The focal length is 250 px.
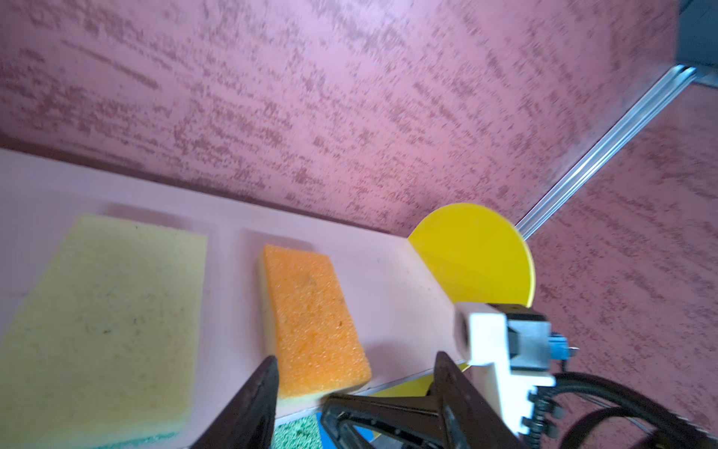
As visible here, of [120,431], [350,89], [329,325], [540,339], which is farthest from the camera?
[350,89]

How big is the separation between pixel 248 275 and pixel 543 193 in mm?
731

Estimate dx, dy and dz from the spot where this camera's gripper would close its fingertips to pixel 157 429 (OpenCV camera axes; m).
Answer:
(-0.088, 0.035, 0.015)

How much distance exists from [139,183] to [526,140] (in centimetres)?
58.6

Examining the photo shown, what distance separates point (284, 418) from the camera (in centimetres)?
15.5

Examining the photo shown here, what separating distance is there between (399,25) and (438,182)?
0.820 feet

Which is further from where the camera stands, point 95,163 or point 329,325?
point 95,163

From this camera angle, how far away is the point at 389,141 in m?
0.367

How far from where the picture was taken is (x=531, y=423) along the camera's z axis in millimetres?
139

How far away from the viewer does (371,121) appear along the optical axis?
0.338 meters

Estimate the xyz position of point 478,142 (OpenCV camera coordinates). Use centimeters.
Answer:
(21.0, -12.9, 43.5)

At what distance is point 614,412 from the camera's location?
15.0 cm

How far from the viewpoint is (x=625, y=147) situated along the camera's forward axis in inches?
22.92

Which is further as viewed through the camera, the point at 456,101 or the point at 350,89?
the point at 456,101

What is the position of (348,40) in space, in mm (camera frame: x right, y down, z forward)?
(-9, -182, 270)

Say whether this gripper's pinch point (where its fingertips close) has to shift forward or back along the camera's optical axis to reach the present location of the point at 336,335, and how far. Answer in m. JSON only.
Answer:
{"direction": "forward", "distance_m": 0.098}

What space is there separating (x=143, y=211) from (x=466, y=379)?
0.245m

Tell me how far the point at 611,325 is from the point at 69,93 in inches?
36.40

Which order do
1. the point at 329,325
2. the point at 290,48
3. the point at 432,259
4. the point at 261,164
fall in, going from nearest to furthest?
the point at 329,325 → the point at 290,48 → the point at 261,164 → the point at 432,259

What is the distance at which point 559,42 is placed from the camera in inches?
14.42

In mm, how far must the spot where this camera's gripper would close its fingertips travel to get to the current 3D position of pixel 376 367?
140

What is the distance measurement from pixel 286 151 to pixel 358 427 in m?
0.278

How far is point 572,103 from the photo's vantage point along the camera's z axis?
0.466 meters

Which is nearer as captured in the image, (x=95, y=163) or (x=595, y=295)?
(x=95, y=163)

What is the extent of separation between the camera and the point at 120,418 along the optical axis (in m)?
0.103

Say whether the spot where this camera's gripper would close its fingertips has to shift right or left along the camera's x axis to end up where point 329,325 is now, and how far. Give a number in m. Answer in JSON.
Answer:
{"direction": "left", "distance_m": 0.021}

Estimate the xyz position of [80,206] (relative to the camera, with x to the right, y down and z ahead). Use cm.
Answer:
(-19.5, -1.1, 17.7)
